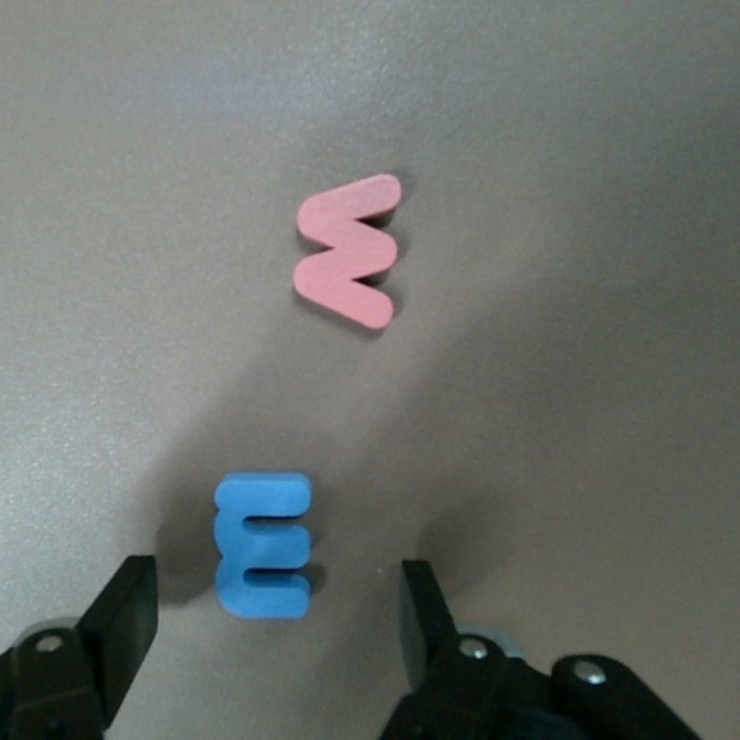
Looking at the picture, what's the actual width of the blue lowercase letter? I need it in centimeters.
2.4

Along whichever side is longest, how long is the blue lowercase letter? I need it in centimeters.
3.7

Guess how far the blue lowercase letter is from the lens. I need it in centimeters.
15.1

